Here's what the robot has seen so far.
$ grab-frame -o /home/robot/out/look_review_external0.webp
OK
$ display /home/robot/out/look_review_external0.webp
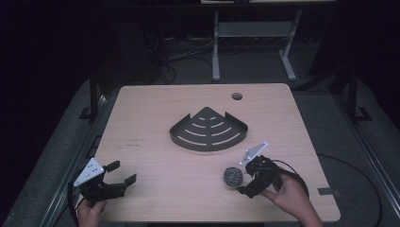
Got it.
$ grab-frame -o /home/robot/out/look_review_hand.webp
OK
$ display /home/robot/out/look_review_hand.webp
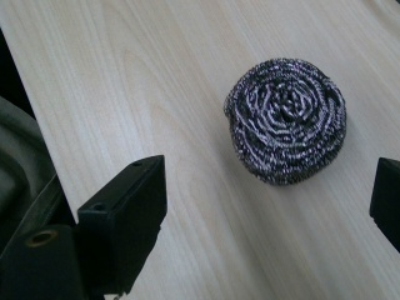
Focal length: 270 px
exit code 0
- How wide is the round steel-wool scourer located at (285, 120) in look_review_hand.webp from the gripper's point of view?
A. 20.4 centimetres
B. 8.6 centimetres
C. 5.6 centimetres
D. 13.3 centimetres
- C
